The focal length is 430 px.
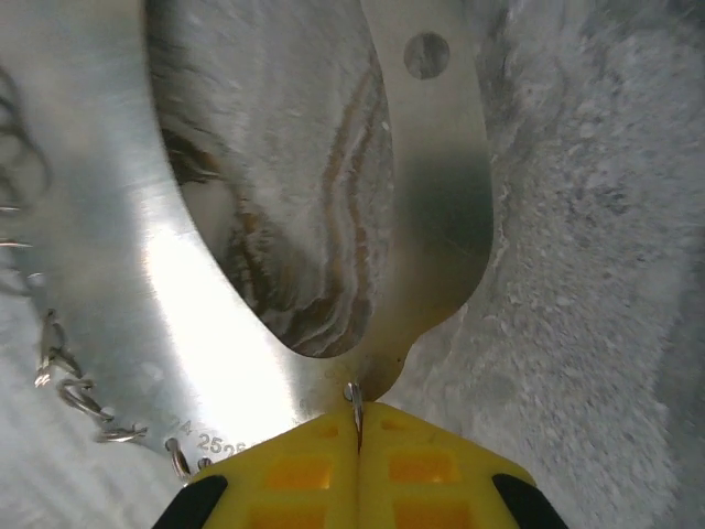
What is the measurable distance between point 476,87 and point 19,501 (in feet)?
0.624

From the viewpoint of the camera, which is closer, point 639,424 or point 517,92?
point 517,92

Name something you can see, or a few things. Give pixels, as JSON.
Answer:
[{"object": "keyring", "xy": [220, 331]}]

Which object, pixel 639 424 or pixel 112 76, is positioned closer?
pixel 112 76

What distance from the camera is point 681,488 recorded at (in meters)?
0.135

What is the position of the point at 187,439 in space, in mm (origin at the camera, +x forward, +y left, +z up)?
(128, 50, -52)

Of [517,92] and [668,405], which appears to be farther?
[668,405]

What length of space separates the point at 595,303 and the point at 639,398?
0.113ft

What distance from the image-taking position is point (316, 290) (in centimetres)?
12.1

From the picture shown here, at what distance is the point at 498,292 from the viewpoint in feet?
0.394

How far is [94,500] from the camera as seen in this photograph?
0.462 feet

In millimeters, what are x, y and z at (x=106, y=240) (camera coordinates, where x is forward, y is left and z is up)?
(116, 67, 7)

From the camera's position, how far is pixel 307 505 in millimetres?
59

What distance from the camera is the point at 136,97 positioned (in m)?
0.108

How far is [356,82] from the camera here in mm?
107

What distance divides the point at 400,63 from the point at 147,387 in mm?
114

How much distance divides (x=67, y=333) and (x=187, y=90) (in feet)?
0.253

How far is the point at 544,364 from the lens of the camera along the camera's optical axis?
0.125m
